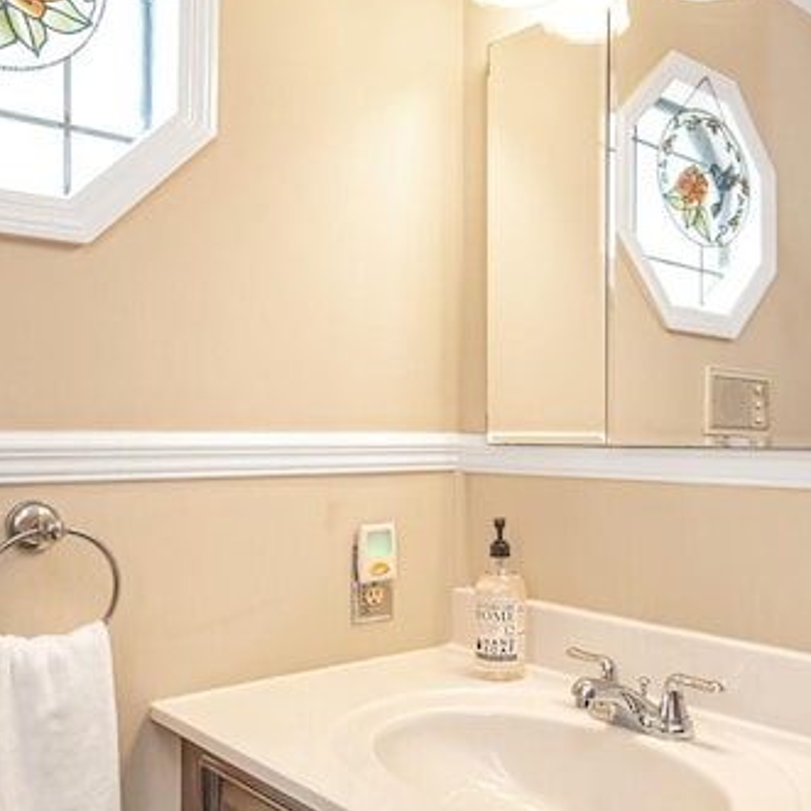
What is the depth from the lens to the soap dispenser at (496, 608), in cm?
153.9
